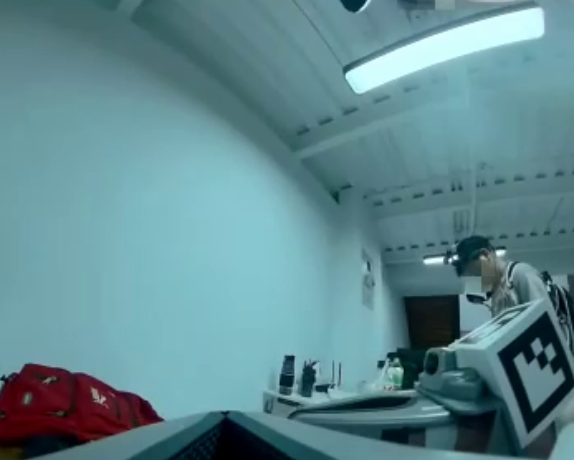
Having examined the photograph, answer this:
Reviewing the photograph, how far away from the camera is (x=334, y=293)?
2.501 metres

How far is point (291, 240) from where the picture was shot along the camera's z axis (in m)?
1.954

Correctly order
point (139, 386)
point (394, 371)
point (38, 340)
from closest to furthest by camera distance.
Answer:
point (38, 340)
point (139, 386)
point (394, 371)

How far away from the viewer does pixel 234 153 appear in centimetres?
159.3

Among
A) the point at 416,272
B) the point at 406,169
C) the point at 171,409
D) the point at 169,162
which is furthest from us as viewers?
the point at 416,272

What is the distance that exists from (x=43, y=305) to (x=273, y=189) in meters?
1.595

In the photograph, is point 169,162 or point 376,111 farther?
point 376,111

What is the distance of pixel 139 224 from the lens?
3.079 ft

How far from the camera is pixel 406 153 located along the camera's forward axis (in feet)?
8.165

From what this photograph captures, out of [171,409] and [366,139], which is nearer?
[171,409]

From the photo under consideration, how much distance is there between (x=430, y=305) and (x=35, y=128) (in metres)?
6.174

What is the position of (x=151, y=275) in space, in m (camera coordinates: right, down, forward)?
(-0.560, 0.174, 0.926)

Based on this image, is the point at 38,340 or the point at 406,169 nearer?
the point at 38,340

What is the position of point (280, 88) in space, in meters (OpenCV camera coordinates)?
(-0.008, -1.080, 1.909)

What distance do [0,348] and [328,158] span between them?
9.094 feet

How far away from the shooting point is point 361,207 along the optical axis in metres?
3.015

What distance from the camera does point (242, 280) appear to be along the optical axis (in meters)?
1.393

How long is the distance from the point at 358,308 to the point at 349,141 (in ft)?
5.038

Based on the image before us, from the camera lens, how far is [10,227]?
0.515 m

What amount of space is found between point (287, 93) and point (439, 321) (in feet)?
16.886

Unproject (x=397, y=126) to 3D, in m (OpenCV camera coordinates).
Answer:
(0.966, -0.902, 2.209)

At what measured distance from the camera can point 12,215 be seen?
52.8 cm

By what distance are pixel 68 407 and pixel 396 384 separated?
5.223 ft
